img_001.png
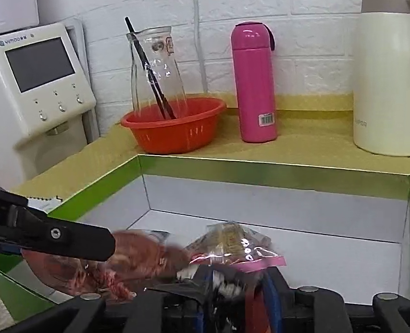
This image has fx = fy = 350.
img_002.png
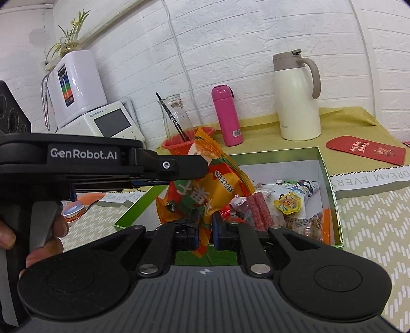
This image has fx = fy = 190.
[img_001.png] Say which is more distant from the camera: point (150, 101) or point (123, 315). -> I'd go with point (150, 101).
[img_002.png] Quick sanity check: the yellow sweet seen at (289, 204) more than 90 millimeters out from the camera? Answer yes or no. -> Yes
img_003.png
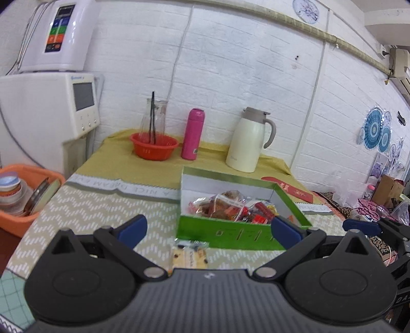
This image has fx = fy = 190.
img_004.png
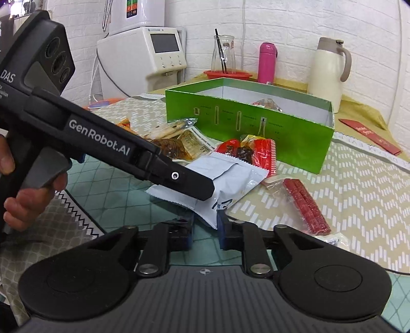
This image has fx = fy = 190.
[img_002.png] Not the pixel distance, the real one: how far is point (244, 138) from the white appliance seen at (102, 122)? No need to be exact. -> The distance is about 530 millimeters.
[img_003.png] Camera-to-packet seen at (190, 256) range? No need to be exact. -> I'd estimate 281 millimeters.
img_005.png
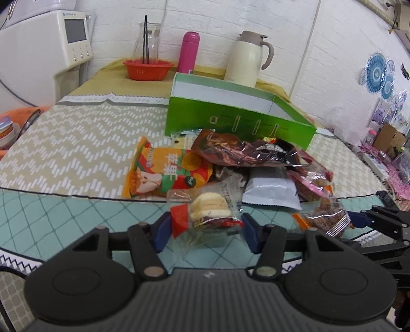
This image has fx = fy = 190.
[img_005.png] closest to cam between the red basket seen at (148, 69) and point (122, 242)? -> Should be point (122, 242).
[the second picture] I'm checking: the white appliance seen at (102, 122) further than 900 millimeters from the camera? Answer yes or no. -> No
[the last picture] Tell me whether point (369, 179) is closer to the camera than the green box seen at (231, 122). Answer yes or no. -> No
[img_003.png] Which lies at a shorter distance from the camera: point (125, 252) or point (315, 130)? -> Point (125, 252) is nearer the lens.
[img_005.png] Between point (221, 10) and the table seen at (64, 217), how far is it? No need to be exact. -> roughly 828 millimeters
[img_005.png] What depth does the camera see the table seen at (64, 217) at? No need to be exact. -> 143 millimeters from the camera.
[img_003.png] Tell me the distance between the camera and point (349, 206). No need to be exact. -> 881 millimeters from the camera.
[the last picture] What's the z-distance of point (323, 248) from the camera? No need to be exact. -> The camera is 79 millimeters from point (323, 248).
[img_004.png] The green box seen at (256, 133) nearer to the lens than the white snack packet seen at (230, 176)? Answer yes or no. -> No
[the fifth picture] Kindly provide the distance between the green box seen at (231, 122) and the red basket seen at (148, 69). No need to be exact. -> I get 408 millimeters.
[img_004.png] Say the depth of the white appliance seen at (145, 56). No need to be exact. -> About 653 millimeters.
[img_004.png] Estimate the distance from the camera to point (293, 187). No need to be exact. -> Estimated at 179 millimeters.
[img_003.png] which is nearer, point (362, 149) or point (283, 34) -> It's point (283, 34).
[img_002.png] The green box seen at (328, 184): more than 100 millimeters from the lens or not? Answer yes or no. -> Yes
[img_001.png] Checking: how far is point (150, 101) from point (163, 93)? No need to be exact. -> I'd say 27 millimeters.
